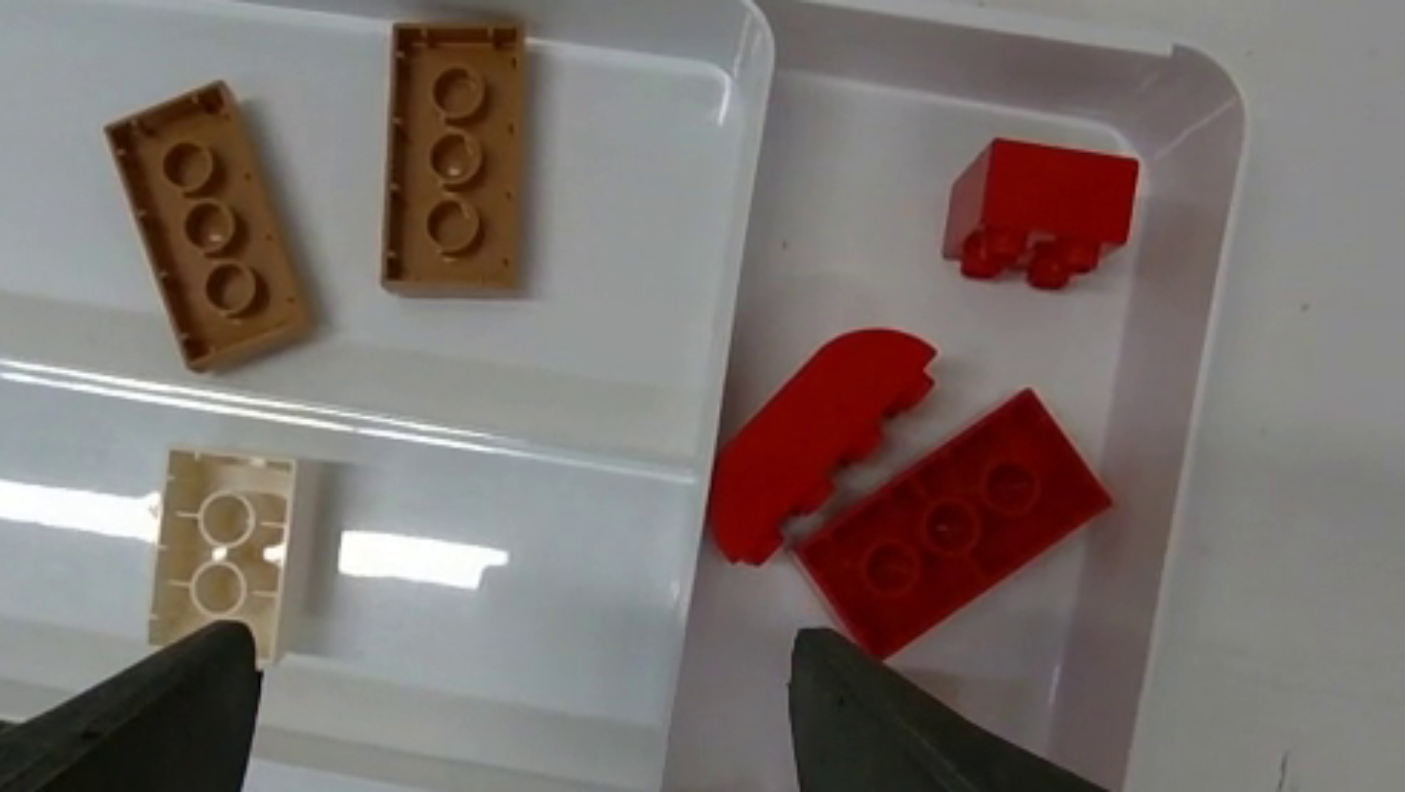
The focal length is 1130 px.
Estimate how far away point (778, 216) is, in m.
0.275
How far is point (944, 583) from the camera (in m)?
0.249
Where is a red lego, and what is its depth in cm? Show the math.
Location: (1005, 489)
Edge pixels: (832, 607), (1070, 446)
Span in the image = sqrt((1070 - 832)^2 + (607 - 446)^2) = 287 px
Physical span ≈ 6.4 cm
Distance from the camera = focal length * physical span / span in the image = 1130 * 6.4 / 287 = 25.2 cm
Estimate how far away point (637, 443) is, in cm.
27.3
